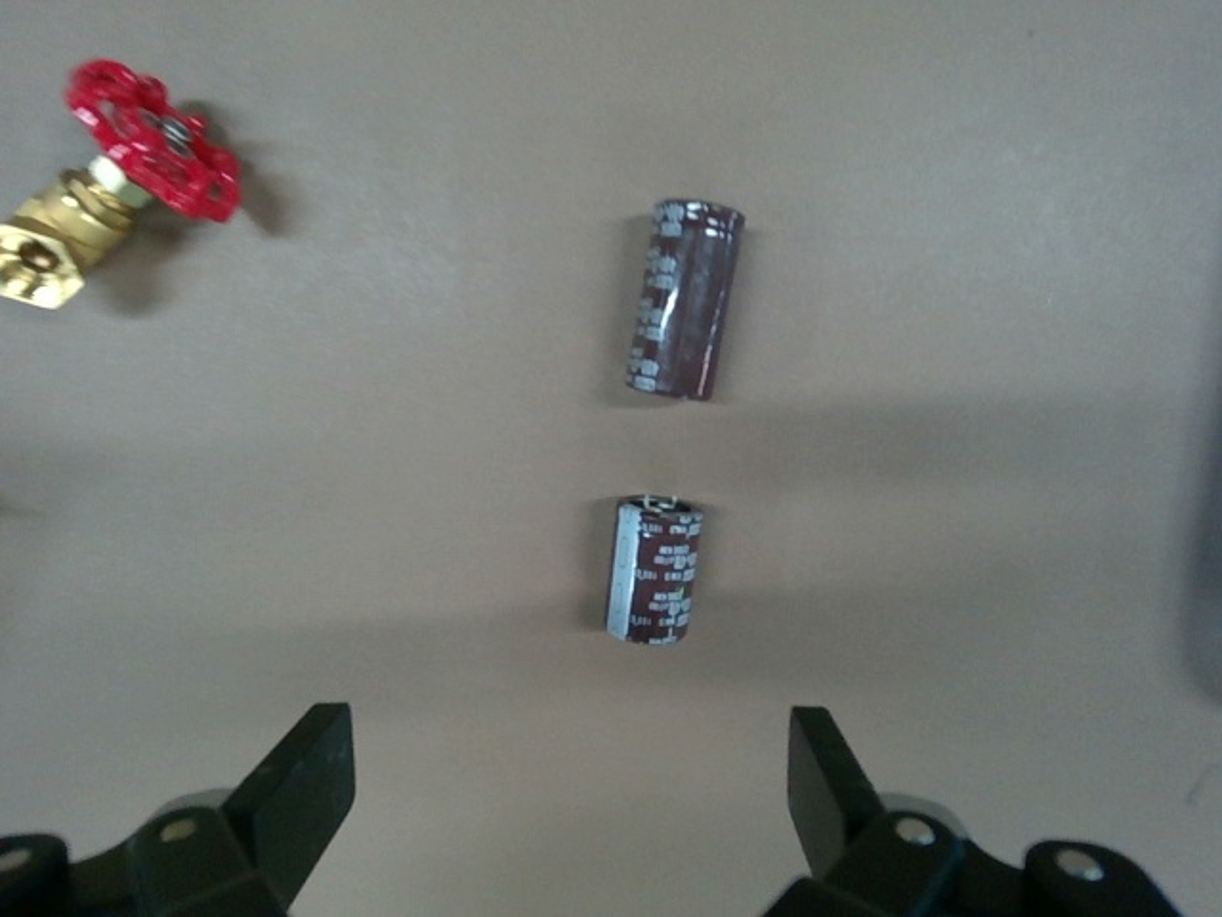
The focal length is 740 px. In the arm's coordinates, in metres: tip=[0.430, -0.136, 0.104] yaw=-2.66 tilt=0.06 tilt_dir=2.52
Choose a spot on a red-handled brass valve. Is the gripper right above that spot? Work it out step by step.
Red-handled brass valve: at (136, 163)
Going straight down, the gripper lands at: (582, 590)
Offset right in the image ≈ -0.122 m
Offset up in the image ≈ 0.143 m
Image right, in the arm's axes = (cos(yaw), sin(yaw)) = (cos(-2.66), sin(-2.66)) = (-0.886, -0.463)
Image up, in the arm's axes = (-sin(yaw), cos(yaw)) = (0.463, -0.886)
Move = offset right * image right + offset up * image up = -0.122 * (-0.886, -0.463) + 0.143 * (0.463, -0.886) = (0.174, -0.070) m
Target = tip + move = (0.430, -0.136) + (0.174, -0.070) = (0.604, -0.206) m
Distance to move = sqrt(0.174^2 + (-0.070)^2) = 0.188 m
Lined up (within 0.02 m)? 0.188 >= 0.02, so no
